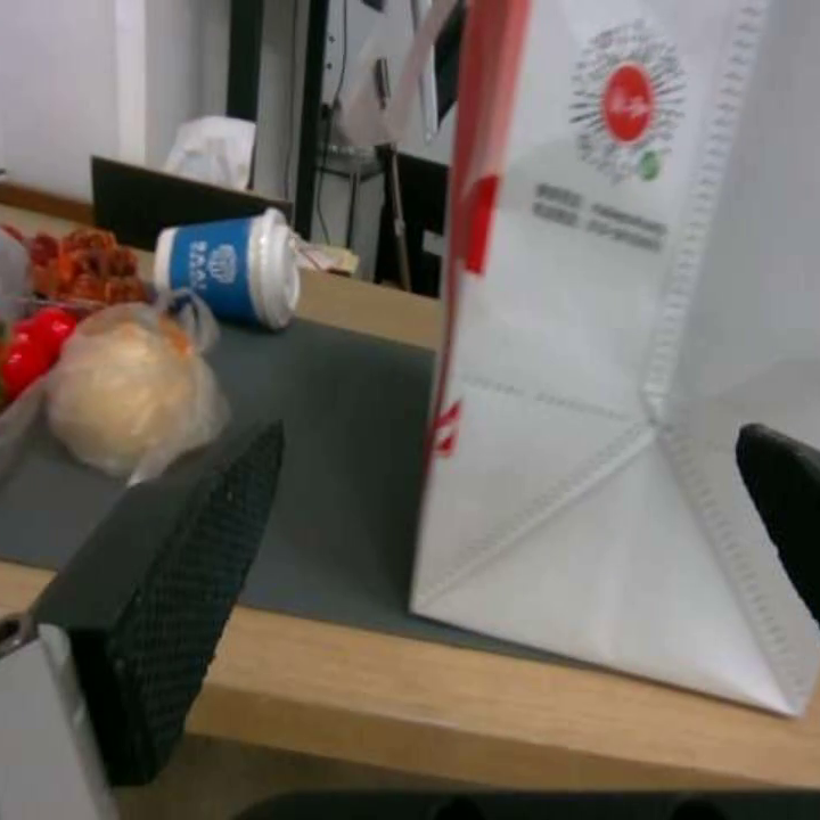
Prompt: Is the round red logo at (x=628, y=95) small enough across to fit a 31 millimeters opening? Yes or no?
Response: yes

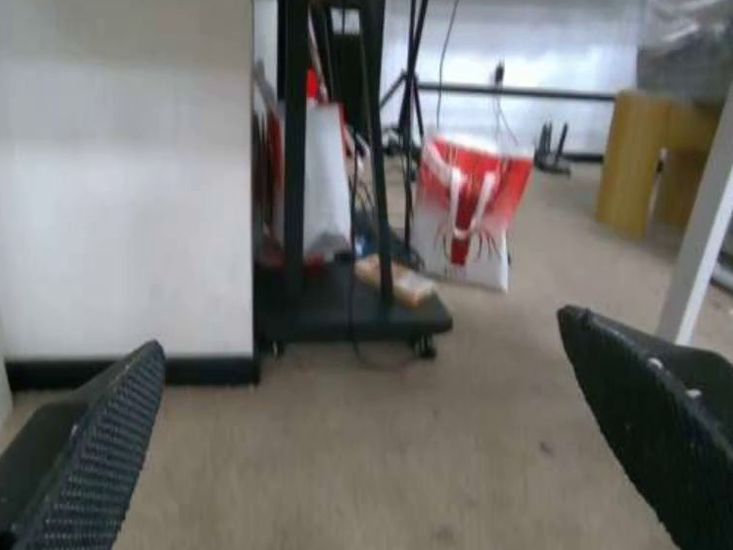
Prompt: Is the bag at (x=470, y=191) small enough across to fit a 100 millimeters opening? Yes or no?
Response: no

